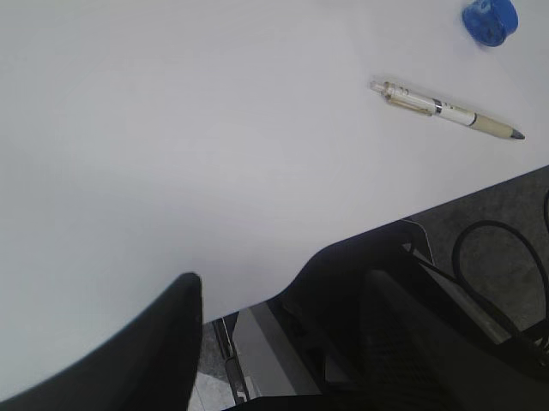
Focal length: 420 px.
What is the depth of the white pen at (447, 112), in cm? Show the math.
Real size ≈ 14.8 cm
Opposite edges: (370, 86), (524, 139)
Apparent size = sqrt((524 - 370)^2 + (139 - 86)^2) = 163 px
Distance from the camera = focal length * real size / apparent size = 420 * 14.8 / 163 = 38.1 cm
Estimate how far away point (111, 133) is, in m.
0.309
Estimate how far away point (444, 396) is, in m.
0.067
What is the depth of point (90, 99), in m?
0.305
